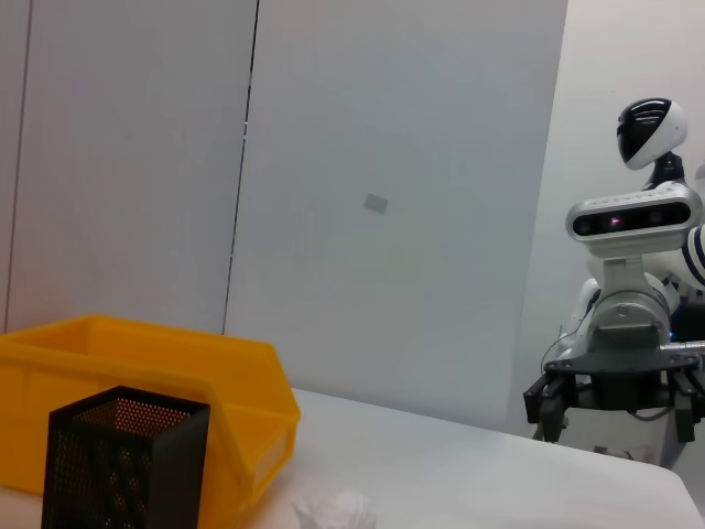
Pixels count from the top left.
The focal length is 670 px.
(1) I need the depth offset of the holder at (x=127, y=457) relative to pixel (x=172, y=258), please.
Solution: -15.8 in
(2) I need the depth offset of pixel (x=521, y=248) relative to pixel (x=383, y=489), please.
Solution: 8.8 in
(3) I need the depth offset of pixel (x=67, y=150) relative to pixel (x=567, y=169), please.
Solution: -80.7 in
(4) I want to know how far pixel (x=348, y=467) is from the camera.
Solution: 26.0 in
